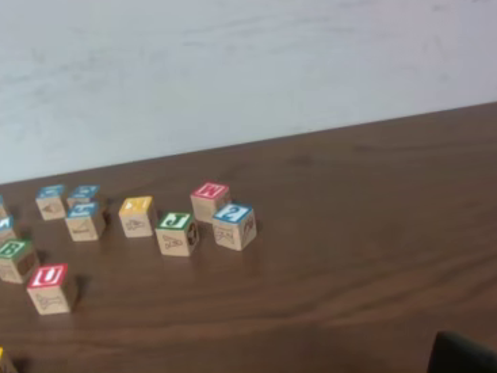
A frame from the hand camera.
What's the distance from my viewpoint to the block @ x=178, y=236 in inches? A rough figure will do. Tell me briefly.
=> Estimated at 16 inches.
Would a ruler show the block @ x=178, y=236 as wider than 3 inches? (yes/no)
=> no
